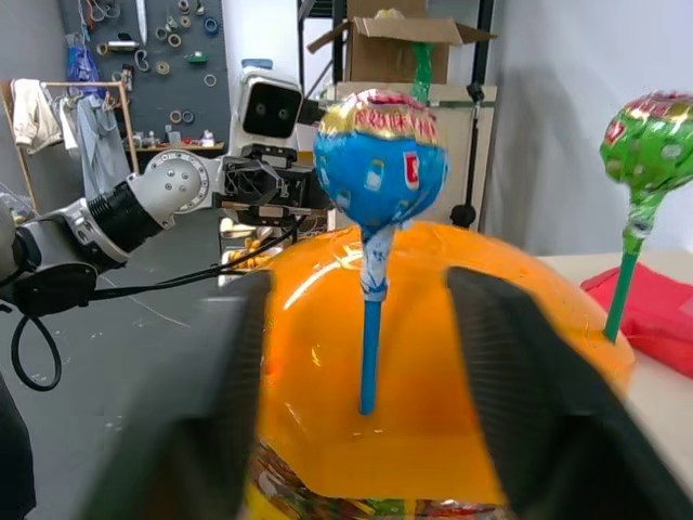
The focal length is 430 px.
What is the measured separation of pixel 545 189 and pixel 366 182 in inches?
44.48

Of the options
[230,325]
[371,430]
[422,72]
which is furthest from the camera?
[422,72]

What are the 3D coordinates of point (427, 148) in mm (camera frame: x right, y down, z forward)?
(17, -22, 84)

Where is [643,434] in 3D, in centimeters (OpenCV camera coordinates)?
(4.2, 2.5, 5.9)

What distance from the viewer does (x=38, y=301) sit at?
339 millimetres

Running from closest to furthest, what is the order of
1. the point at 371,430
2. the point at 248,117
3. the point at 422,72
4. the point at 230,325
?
the point at 230,325, the point at 371,430, the point at 248,117, the point at 422,72

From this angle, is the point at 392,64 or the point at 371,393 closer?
the point at 371,393

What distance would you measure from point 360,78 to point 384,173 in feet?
3.12

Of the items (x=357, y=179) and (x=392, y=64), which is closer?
(x=357, y=179)

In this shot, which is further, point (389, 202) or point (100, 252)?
point (100, 252)

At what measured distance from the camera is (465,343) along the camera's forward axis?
94 millimetres

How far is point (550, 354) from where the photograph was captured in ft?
0.21

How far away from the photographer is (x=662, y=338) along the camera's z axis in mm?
455

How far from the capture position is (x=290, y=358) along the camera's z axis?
119 millimetres

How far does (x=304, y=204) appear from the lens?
337 mm

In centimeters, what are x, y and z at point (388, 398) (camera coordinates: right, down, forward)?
(1.2, 3.5, 10.8)

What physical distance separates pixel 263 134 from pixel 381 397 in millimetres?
269

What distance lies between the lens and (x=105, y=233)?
14.07 inches

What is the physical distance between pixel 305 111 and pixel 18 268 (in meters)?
0.26

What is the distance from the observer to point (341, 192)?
0.08 m

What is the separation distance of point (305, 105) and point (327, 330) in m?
0.29

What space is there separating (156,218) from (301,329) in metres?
0.29

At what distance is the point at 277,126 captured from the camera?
329 mm
